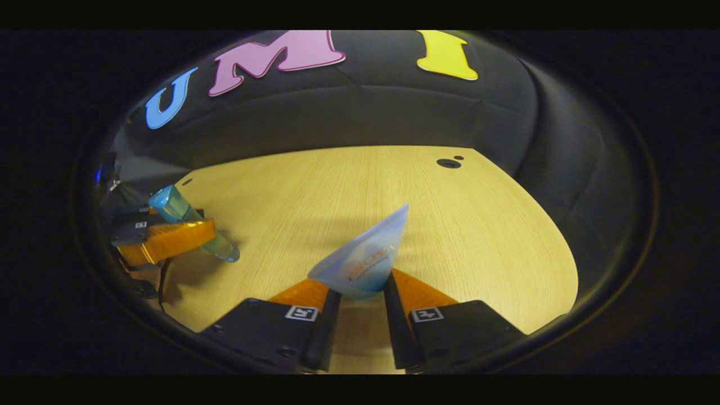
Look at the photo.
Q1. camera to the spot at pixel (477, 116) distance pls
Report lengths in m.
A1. 0.301 m

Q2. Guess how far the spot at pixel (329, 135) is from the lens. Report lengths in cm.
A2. 42.0 cm

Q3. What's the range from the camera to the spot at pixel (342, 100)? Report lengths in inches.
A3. 12.5 in

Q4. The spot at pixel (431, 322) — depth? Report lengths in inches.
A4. 2.4 in

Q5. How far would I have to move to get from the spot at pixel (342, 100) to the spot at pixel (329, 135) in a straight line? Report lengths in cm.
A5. 13.0 cm

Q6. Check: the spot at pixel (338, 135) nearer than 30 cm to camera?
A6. no

